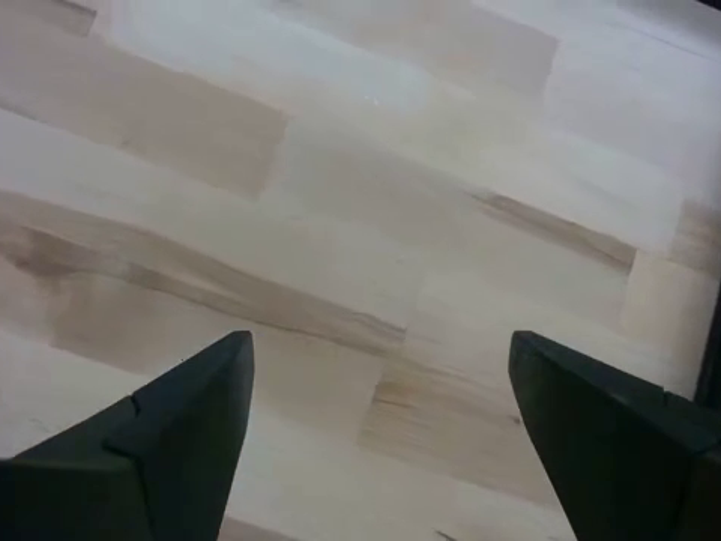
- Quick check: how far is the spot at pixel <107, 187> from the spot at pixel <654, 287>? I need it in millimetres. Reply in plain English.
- The Euclidean distance from the spot at pixel <107, 187> to the spot at pixel <654, 287> measures 261 mm.
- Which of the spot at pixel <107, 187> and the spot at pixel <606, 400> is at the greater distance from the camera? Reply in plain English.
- Seen from the camera, of the spot at pixel <107, 187> and the spot at pixel <606, 400> the further one is the spot at pixel <107, 187>.
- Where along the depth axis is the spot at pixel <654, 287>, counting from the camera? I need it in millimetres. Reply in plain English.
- Along the camera's viewing axis, the spot at pixel <654, 287> is 243 mm out.
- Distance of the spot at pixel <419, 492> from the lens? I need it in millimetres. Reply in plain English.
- From the viewpoint of this photo, the spot at pixel <419, 492> is 218 mm away.
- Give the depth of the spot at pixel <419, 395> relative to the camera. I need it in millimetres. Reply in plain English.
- Measured from the camera, the spot at pixel <419, 395> is 222 mm away.
